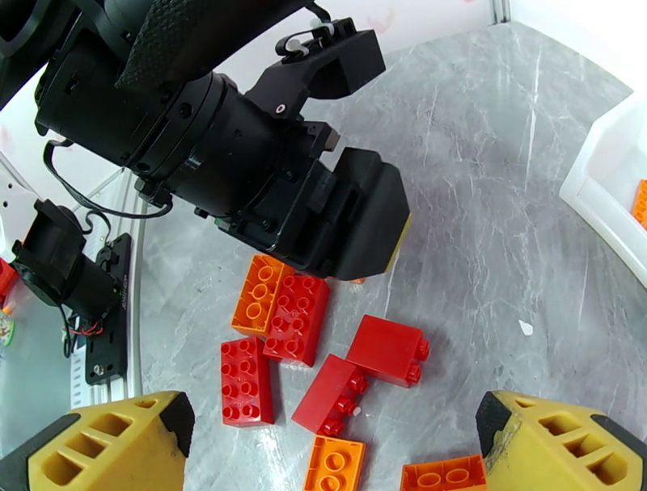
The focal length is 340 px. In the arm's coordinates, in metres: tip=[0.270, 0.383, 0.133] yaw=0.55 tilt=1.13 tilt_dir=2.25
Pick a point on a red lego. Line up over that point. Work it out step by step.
Red lego: pixel (387, 350)
Where the gripper would land: (387, 440)
Gap right in the picture ≈ 0.007 m
Gap up in the picture ≈ 0.052 m
Picture right, in the arm's axes = (cos(yaw), sin(yaw)) = (cos(0.55), sin(0.55)) = (0.853, 0.523)
Picture up, in the arm's axes = (-sin(yaw), cos(yaw)) = (-0.523, 0.853)
Move = gap right × picture right + gap up × picture up = 0.007 × (0.853, 0.523) + 0.052 × (-0.523, 0.853) = (-0.021, 0.048) m
Target = tip + move = (0.270, 0.383) + (-0.021, 0.048) = (0.249, 0.431) m
Distance to move = √((-0.021)² + 0.048²) = 0.052 m
Lined up to begin with (within 0.02 m)? 0.052 ≥ 0.02, so no
